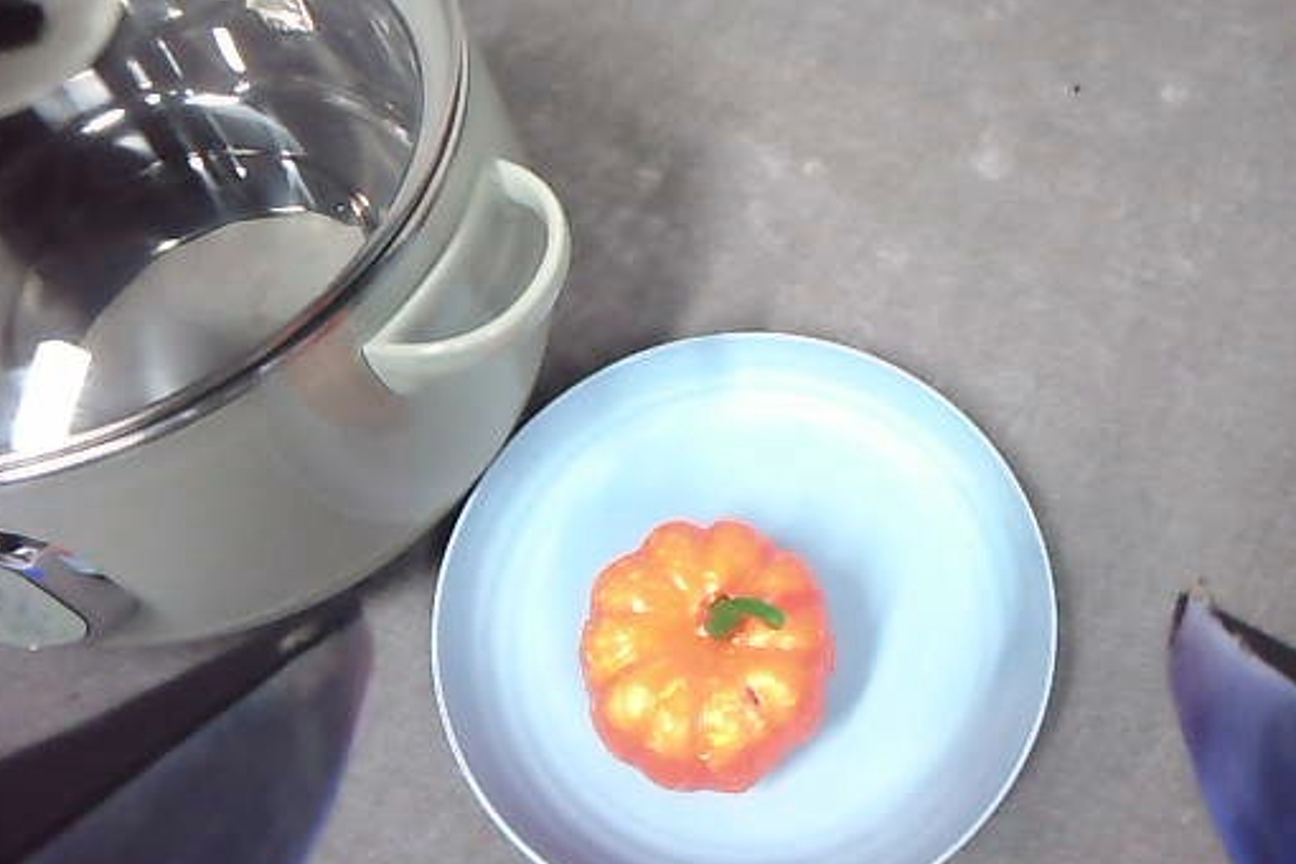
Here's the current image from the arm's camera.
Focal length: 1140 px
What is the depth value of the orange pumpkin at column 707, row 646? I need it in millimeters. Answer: Somewhere near 333 mm.
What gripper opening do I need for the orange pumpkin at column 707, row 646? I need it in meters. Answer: 0.073 m or so.
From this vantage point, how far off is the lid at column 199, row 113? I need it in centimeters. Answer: That's 44.5 cm.
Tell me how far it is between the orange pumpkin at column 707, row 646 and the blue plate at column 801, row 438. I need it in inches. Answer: The distance is about 4.4 in.
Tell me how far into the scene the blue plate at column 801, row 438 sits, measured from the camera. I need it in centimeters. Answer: I'd say 42.4 cm.
